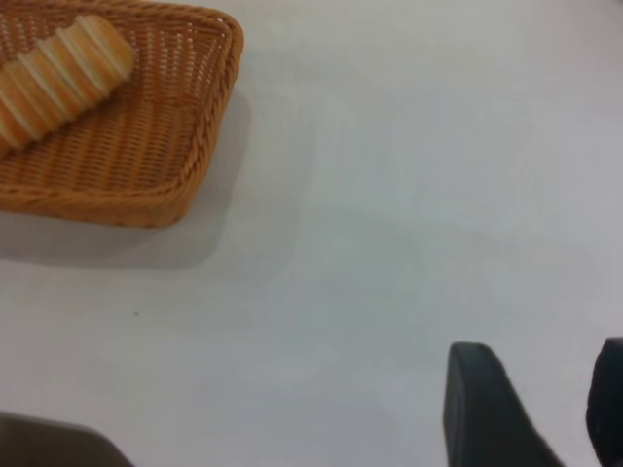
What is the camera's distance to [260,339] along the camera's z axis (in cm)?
44.2

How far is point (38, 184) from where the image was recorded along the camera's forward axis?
48.3 centimetres

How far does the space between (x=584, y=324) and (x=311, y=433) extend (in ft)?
0.759

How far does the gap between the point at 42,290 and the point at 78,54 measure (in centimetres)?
18.7

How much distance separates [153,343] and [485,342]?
0.249 m

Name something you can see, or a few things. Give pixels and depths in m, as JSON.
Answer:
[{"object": "bread", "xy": [59, 73], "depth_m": 0.471}, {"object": "basket", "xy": [208, 147], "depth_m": 0.413}]

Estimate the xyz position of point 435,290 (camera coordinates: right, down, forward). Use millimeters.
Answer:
(103, 42, 472)

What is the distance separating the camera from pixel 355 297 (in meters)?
0.464

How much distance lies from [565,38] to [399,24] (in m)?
0.176

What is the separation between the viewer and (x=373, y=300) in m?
0.464

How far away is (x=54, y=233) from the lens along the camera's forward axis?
475mm

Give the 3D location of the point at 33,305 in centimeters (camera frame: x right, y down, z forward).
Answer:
(-20.3, 5.1, 44.3)

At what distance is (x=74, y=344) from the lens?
430mm

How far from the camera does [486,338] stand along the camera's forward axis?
1.493ft

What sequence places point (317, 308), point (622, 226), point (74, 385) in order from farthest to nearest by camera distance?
point (622, 226)
point (317, 308)
point (74, 385)

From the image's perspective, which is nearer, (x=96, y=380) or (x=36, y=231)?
(x=96, y=380)

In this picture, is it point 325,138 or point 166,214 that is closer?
point 166,214

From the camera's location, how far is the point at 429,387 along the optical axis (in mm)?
433
